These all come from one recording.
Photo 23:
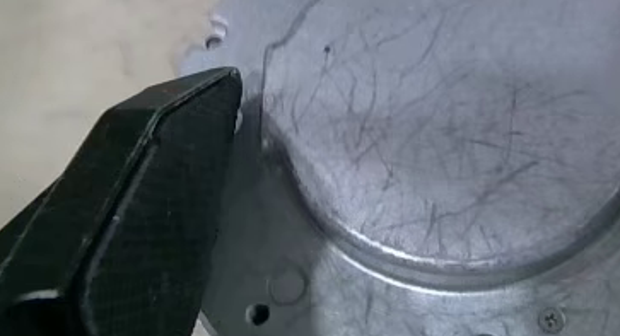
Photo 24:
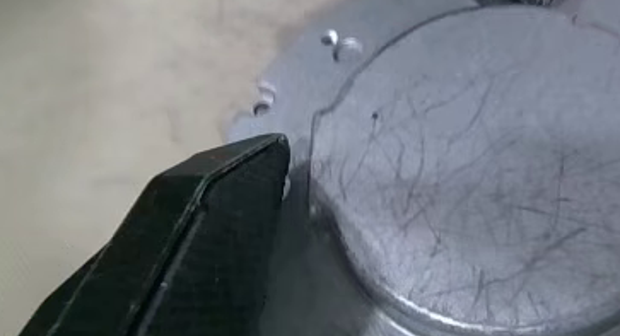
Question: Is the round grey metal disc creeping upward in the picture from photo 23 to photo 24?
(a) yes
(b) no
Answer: b

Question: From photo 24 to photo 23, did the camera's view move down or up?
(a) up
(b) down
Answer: b

